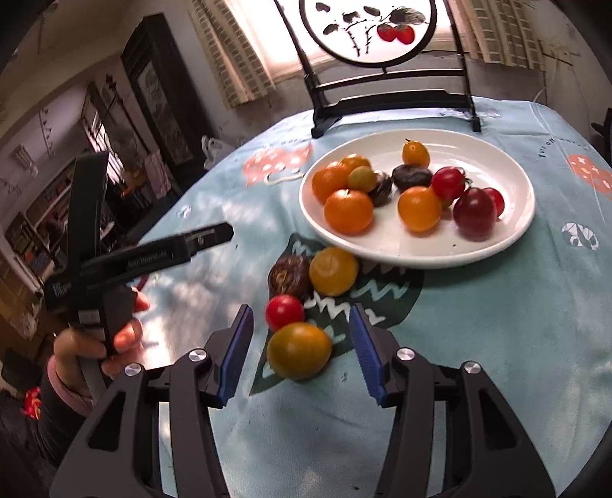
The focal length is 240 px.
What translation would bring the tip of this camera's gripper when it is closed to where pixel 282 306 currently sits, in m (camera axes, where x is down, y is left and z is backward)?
(0.004, 0.016, -0.038)

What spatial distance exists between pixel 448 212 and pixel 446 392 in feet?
0.585

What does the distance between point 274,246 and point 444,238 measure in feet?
0.572

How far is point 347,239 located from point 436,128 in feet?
1.061

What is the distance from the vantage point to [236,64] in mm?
931

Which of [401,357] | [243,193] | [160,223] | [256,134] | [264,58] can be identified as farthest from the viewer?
[256,134]

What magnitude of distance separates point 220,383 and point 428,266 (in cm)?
13.7

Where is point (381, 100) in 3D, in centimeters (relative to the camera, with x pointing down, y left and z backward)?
(-32.4, -16.9, -41.5)

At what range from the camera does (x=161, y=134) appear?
1458 mm

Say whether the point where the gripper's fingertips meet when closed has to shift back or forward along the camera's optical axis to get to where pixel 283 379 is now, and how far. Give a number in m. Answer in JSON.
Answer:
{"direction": "forward", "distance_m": 0.020}

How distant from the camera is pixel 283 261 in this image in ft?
0.679

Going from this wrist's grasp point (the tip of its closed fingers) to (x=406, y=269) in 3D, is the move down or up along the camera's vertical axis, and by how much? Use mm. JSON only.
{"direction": "up", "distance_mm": 21}

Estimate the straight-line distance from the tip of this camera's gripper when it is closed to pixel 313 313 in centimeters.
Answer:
5.7

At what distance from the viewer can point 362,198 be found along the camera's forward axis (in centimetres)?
19.7

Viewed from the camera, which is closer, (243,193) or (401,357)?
(401,357)

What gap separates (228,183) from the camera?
17.26 inches

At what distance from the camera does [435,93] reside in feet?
1.127

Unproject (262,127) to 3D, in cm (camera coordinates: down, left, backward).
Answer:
(-77.0, 25.5, -132.3)

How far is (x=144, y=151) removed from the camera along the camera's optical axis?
67.31 inches

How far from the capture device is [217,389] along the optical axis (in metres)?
0.064

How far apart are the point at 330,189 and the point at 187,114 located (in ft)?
5.215

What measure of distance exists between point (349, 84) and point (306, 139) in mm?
164

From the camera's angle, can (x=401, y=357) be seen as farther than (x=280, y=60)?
No

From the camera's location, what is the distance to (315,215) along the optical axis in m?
0.222

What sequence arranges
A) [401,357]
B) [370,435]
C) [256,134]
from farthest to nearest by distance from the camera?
[256,134] > [370,435] > [401,357]

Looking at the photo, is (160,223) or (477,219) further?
(160,223)

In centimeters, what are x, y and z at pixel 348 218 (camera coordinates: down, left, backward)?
(-2.7, -3.9, -19.8)
